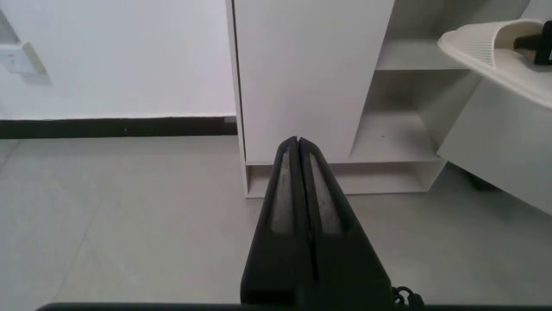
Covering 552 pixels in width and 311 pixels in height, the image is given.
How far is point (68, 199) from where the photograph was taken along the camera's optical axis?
0.69 metres

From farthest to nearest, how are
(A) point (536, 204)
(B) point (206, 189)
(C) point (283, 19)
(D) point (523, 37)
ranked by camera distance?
(B) point (206, 189) > (A) point (536, 204) > (C) point (283, 19) > (D) point (523, 37)

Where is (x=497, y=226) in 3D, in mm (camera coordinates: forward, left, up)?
(683, -556, -167)

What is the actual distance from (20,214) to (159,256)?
1.196 ft

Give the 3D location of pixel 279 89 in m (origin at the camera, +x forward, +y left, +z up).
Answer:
(0.493, -0.013, 0.121)

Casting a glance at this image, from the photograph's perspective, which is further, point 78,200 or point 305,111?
point 78,200

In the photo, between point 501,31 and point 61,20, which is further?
point 61,20

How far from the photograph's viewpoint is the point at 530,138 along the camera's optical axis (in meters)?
0.49

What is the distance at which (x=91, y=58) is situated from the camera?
685mm

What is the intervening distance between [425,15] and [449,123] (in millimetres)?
269

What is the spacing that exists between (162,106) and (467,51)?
707mm

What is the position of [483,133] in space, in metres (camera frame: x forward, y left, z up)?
(0.542, -0.413, 0.050)

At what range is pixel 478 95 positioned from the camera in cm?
51.8

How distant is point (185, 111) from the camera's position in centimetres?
80.1

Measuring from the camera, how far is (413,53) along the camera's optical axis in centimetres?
53.9

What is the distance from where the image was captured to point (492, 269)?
0.61 m

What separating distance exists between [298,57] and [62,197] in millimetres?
668

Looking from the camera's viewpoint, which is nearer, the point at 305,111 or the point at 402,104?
the point at 305,111

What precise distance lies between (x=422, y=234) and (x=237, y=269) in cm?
44.0

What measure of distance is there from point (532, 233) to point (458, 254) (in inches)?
8.63

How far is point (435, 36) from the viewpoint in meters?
0.62

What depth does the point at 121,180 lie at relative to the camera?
0.74 metres

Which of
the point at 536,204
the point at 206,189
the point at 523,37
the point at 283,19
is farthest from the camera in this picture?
the point at 206,189
